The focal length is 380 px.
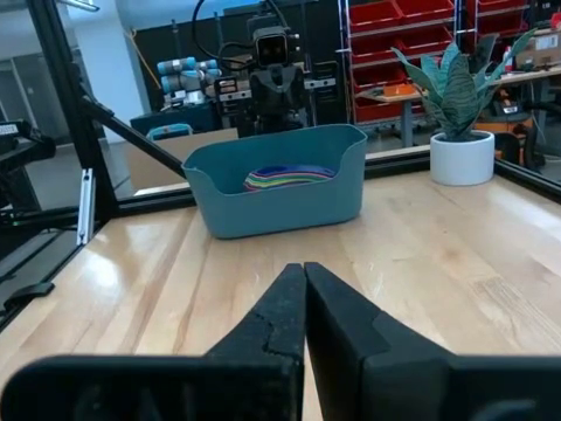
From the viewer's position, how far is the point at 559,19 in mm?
2906

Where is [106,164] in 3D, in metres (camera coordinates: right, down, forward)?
(-0.340, -0.090, 0.725)

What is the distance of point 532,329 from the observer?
1.055 feet

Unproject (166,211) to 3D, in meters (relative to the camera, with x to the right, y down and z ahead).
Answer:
(-0.225, 0.001, 0.737)

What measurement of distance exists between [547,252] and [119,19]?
443.3 centimetres

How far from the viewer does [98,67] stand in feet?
12.781

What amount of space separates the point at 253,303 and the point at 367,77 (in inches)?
139.06

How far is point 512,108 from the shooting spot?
3.007 metres

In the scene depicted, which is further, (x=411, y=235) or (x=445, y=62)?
(x=445, y=62)

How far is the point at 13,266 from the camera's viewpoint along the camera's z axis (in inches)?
111.42

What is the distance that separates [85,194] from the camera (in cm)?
68.4

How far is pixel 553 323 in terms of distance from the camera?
324mm

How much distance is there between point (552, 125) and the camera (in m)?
3.091

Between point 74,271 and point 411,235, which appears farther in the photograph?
point 74,271

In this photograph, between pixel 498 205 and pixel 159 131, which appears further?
pixel 159 131

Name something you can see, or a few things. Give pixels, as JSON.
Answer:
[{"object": "measuring cups", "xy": [290, 177]}]

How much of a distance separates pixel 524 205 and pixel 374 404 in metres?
0.579

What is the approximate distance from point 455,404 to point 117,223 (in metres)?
0.756
